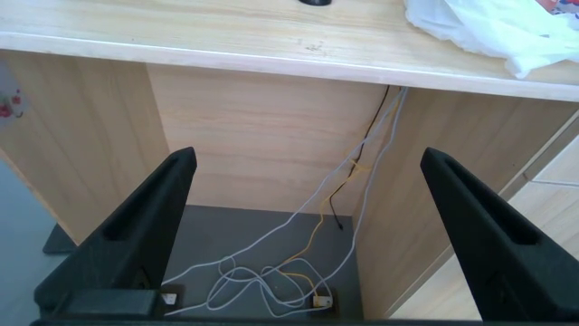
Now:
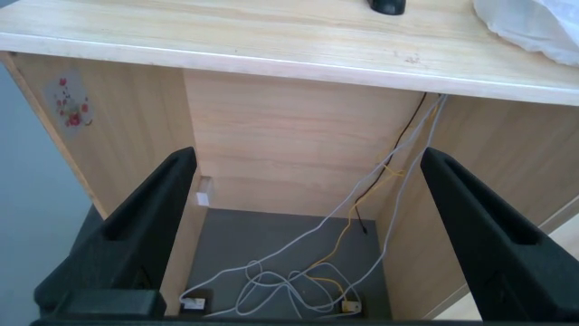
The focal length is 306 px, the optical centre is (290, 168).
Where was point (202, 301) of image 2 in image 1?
[173, 296]
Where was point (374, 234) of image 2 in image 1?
[349, 230]
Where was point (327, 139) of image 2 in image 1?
[295, 135]
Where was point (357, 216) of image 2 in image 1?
[332, 212]
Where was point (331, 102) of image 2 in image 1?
[296, 97]
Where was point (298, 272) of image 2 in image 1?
[272, 267]
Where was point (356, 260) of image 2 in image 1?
[330, 255]
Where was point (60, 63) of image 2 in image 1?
out of view
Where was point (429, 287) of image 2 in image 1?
[392, 280]
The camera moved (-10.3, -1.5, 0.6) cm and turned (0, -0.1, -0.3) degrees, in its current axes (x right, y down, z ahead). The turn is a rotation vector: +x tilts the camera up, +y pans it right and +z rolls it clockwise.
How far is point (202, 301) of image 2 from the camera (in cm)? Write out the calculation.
Match in image 1: (173, 296)
Lens distortion: small
Without the rotation = (173, 296) rotated by (0, 0.1, 0.3) degrees = (173, 295)
Disparity in x = 173 − 202 = -29 px
Pixels from centre = 173 − 290 = -117 px
Depth = (focal length × move right − pixels from centre × move ahead) ÷ disparity = (306 × (-10.3) − (-117) × 0.6) ÷ (-29) = (-3151.8 − (-70.2)) ÷ (-29) = -3081.6 ÷ (-29) = 106.3 cm
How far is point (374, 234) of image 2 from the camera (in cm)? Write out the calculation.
Match in image 1: (349, 230)
Lens distortion: small
Without the rotation = (349, 230) rotated by (0, 0.1, 0.3) degrees = (349, 230)
Disparity in x = 349 − 374 = -25 px
Pixels from centre = 349 − 290 = 59 px
Depth = (focal length × move right − pixels from centre × move ahead) ÷ disparity = (306 × (-10.3) − 59 × 0.6) ÷ (-25) = (-3151.8 − 35.4) ÷ (-25) = -3187.2 ÷ (-25) = 127.5 cm
